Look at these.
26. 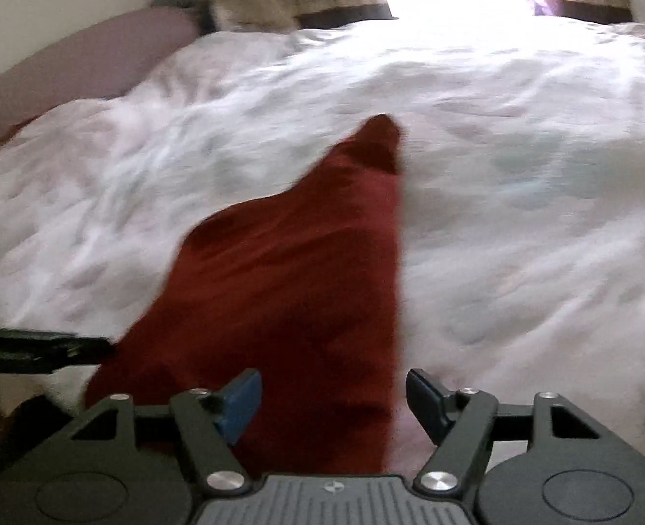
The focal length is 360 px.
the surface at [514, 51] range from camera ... 680 millimetres
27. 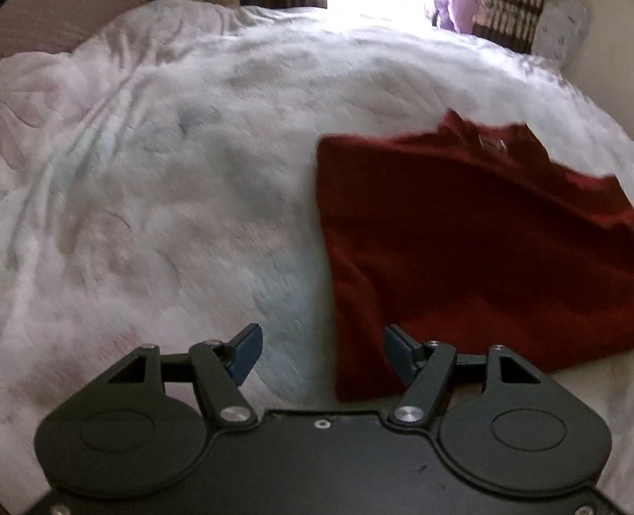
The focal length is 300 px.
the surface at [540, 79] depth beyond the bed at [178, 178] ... 492 millimetres
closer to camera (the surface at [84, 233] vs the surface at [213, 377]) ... The surface at [213, 377]
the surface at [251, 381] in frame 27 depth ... 167 millimetres
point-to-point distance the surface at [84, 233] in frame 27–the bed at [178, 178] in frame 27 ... 124 millimetres
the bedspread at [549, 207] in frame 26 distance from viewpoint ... 282 millimetres
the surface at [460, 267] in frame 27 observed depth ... 205 millimetres
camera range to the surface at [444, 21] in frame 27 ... 1652 millimetres
